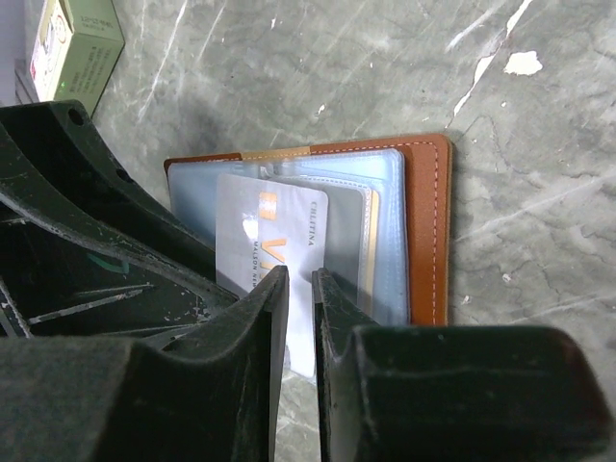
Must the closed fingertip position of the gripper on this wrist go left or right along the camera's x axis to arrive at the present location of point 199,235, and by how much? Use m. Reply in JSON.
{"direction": "left", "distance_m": 0.054}

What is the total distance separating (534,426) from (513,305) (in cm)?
9.4

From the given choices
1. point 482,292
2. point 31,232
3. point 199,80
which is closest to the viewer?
point 482,292

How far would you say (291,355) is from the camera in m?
0.17

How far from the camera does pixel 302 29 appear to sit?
0.498 feet

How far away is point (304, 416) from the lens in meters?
0.19

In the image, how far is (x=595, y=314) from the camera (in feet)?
0.32

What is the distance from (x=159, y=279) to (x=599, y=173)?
15.5cm

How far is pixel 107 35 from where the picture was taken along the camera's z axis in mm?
255

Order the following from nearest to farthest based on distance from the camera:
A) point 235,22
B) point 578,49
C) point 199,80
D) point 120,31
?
point 578,49 < point 235,22 < point 199,80 < point 120,31

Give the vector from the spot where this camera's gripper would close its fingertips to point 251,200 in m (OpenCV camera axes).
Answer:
(-0.024, -0.029, 0.015)

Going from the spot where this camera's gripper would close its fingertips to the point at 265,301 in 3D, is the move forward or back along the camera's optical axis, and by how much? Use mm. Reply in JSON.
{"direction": "back", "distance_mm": 45}

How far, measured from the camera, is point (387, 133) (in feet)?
0.43

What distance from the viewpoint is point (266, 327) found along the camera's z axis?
9.1 cm

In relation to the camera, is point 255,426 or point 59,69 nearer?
point 255,426

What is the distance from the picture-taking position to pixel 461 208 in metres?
0.12

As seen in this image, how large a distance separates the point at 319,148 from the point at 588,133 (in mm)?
89

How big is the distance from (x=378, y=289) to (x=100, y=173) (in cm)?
13.0

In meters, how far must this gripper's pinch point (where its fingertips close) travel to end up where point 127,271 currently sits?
0.08

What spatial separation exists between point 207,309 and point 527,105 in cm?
13.7

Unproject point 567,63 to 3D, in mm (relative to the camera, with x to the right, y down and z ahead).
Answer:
(64, -42, 94)

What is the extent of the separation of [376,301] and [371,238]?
23 millimetres

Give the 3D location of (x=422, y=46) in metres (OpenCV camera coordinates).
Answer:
(0.034, -0.058, 0.119)

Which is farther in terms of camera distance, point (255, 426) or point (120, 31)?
point (120, 31)

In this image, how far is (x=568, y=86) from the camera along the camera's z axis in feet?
0.31

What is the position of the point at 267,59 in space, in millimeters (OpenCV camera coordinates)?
(-21, -75, 168)

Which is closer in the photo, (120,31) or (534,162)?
(534,162)
